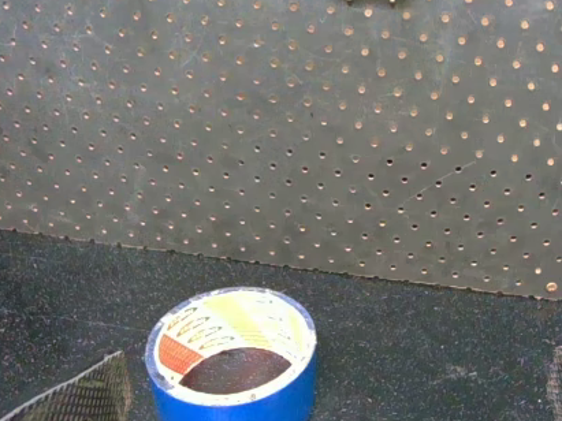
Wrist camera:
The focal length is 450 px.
The point at column 561, row 398 has a depth from the camera of 3 in.
Subtracting the depth of the point at column 559, row 107 from that of the point at column 488, row 309 gives 2 in.
The point at column 375, row 123 lies at roughly 13 in from the camera.
